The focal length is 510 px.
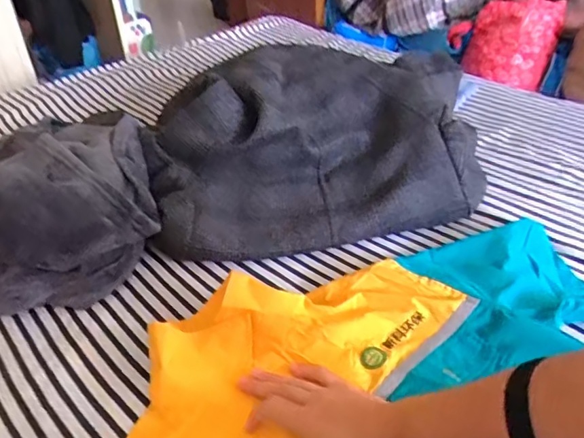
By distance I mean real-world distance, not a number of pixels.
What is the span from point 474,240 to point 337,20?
5.127ft

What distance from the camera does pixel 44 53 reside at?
1.68 m

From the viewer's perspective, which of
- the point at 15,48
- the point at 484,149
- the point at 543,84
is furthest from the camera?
the point at 543,84

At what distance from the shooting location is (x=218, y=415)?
537 millimetres

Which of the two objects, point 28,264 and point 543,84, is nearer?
point 28,264

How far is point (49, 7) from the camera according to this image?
1.60 metres

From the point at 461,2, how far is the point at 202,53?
872 mm

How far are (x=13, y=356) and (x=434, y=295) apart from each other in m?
0.51

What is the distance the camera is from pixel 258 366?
584 mm

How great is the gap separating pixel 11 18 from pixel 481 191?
1499mm

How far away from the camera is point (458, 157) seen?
0.76m

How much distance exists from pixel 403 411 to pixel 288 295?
0.22 m

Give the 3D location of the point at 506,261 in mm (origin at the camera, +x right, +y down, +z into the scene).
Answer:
(277, 55, 660)

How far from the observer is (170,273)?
0.71 meters

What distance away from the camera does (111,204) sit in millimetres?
675

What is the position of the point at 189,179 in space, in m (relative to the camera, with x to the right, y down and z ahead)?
(-0.152, -0.058, 0.758)

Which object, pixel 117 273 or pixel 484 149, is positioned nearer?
pixel 117 273

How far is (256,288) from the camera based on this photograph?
0.61 m

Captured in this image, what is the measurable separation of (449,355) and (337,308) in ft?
0.45

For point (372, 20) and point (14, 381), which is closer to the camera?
point (14, 381)

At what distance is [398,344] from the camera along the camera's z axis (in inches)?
22.89

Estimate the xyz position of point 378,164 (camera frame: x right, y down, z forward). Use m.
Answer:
(0.131, -0.083, 0.774)

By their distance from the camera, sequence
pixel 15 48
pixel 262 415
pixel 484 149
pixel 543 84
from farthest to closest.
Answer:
pixel 543 84 → pixel 15 48 → pixel 484 149 → pixel 262 415
